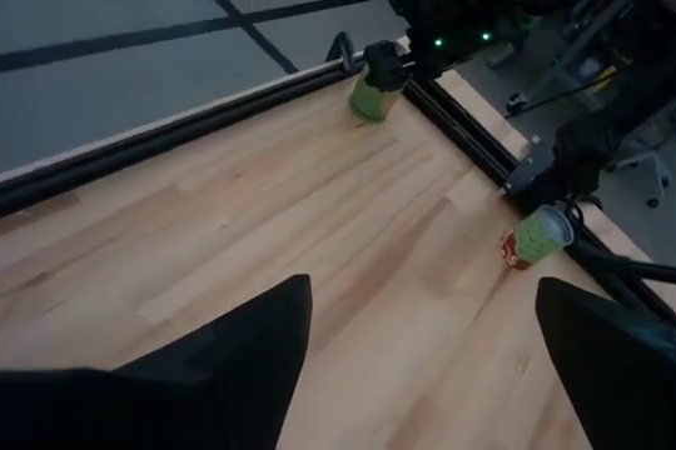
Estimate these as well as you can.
[request] How about the can at (541,233), does it exceed 4 centimeters across?
[reply] yes
[request] What is the real-world size of the can at (541,233) at its longest? Answer in centimetres.
[reply] 10.6
[request] Camera distance of the can at (541,233)? Answer in centimetres.
[reply] 54.7
